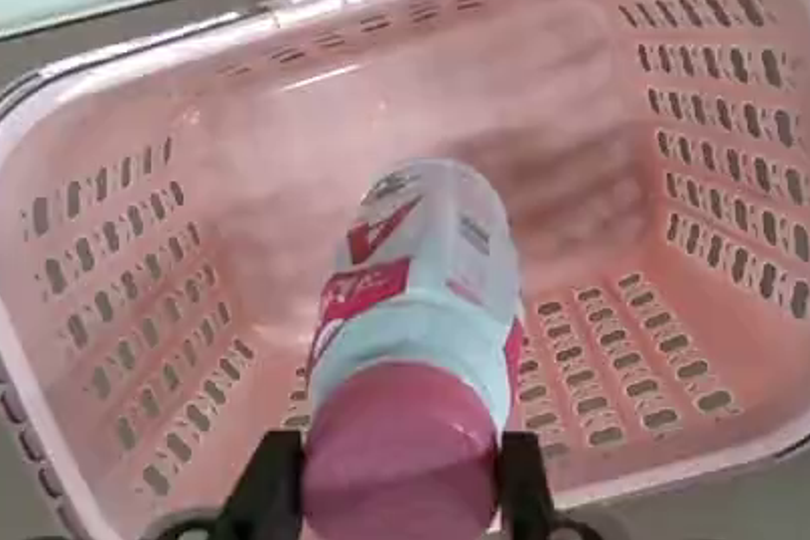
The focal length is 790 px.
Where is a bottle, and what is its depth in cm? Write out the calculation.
Location: (416, 345)
Opposite edges: (312, 351), (511, 382)
Size in the image = √((511 - 312)² + (382 - 351)²) = 201 px
True size ≈ 4.4 cm
Depth = focal length · true size / size in the image = 790 · 4.4 / 201 = 17.3 cm
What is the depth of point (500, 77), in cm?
40.4
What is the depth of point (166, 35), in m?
0.238
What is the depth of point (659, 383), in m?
0.323
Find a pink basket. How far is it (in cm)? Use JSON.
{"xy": [649, 63], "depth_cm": 37.6}
